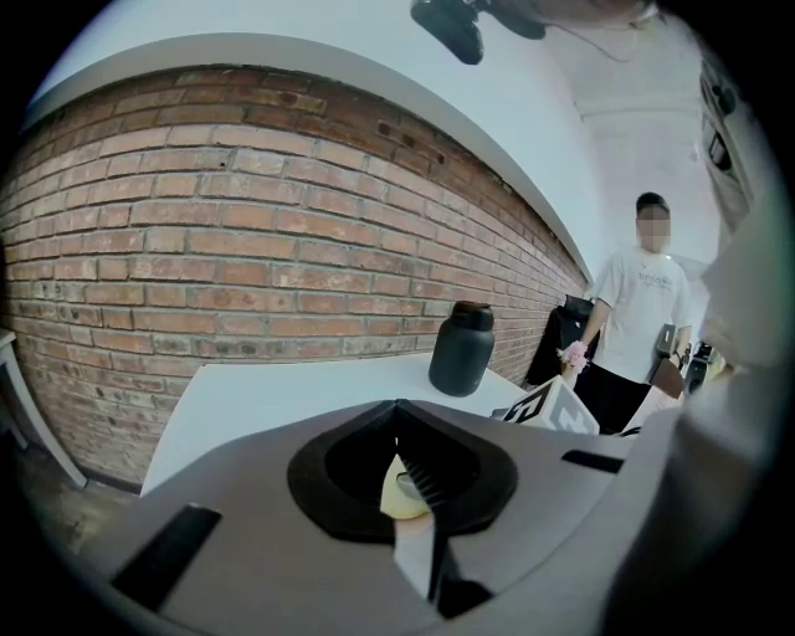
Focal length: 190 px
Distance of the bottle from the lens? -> roughly 38.7 cm
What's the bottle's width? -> roughly 12.8 cm
